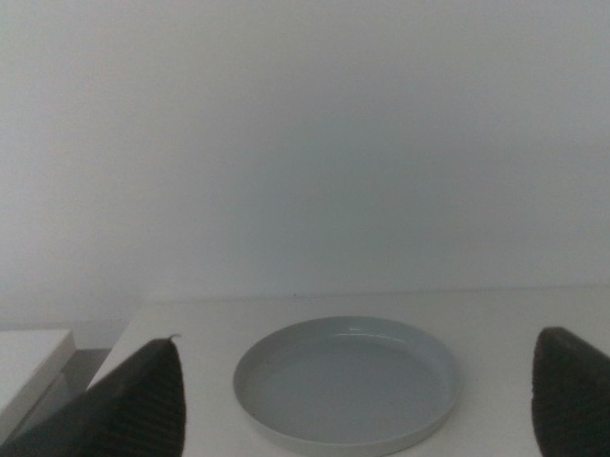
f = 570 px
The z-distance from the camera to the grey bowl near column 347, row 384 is 19 inches.
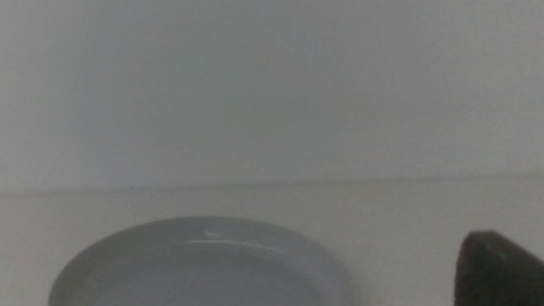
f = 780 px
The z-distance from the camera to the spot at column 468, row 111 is 26 inches.
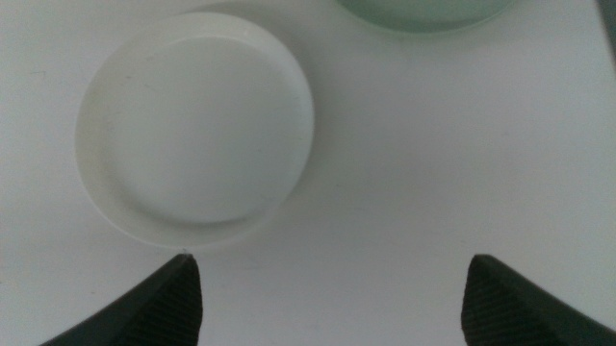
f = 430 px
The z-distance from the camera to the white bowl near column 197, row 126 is 14 inches.
